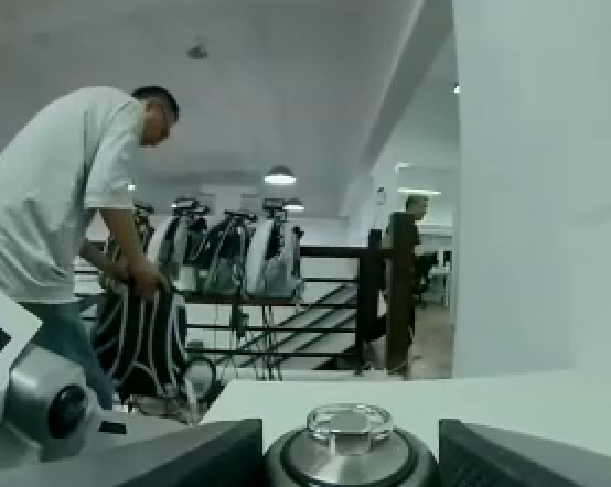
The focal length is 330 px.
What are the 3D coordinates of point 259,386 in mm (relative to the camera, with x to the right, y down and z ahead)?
(-72, 213, 475)

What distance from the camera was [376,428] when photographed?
0.289 ft

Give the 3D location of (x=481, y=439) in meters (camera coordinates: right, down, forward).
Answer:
(0.043, 0.049, 0.068)

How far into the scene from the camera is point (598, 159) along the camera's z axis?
0.44 m

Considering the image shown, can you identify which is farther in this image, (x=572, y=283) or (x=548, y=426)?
(x=572, y=283)

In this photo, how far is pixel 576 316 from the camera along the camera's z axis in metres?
0.48

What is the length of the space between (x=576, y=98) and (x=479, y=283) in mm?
574

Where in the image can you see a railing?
(303, 305)

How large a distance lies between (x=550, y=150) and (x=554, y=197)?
101 mm

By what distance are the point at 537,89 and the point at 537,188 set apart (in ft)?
0.76

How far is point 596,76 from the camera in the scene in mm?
425

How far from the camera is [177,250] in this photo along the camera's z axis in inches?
61.98

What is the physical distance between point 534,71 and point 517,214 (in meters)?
0.34

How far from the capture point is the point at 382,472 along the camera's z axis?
0.251 ft

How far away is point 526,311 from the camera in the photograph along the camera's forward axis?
2.126ft

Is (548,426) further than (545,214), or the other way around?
(545,214)

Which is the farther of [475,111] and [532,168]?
[475,111]

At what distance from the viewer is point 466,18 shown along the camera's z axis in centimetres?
97.0
